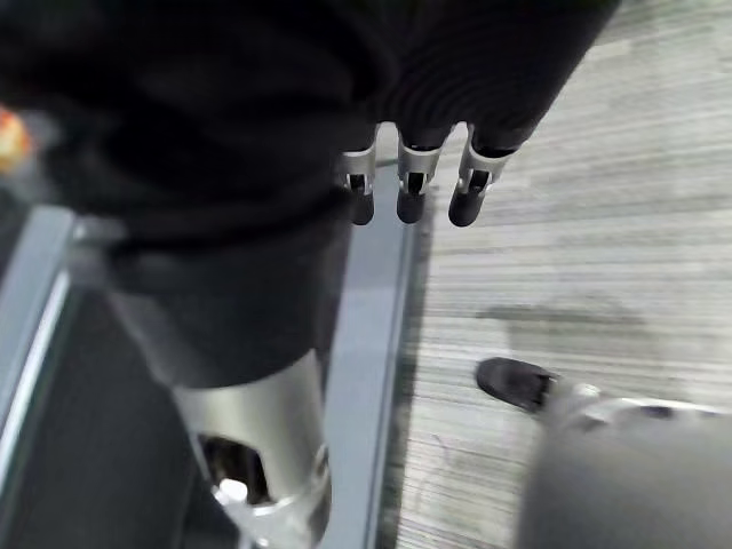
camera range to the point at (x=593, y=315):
0.550 m
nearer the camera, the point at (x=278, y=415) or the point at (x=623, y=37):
the point at (x=278, y=415)
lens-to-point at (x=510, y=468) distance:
0.531 m
